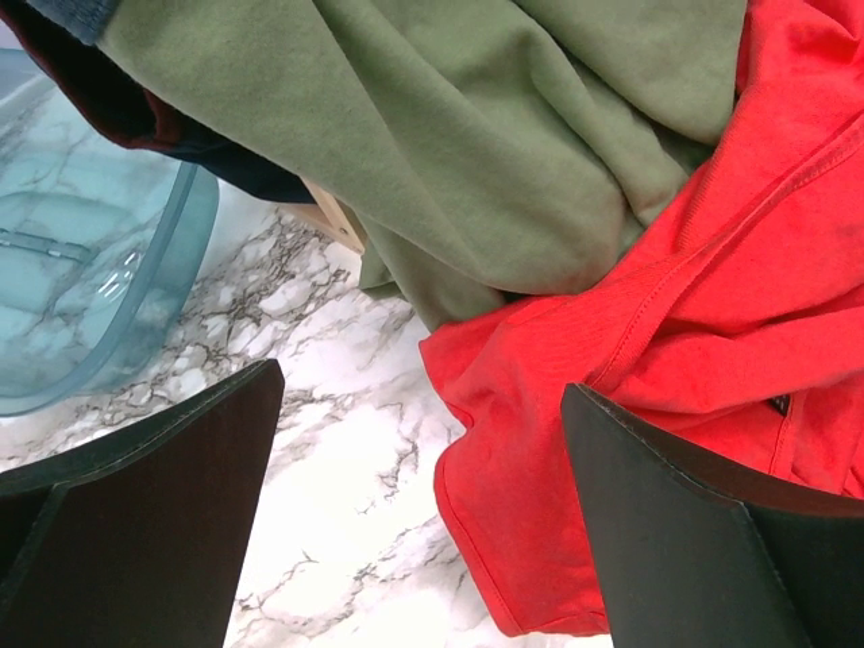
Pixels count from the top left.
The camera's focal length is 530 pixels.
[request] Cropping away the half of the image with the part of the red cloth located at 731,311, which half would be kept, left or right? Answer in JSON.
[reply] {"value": "left"}
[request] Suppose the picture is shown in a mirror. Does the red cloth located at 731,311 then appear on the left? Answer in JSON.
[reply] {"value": "yes"}
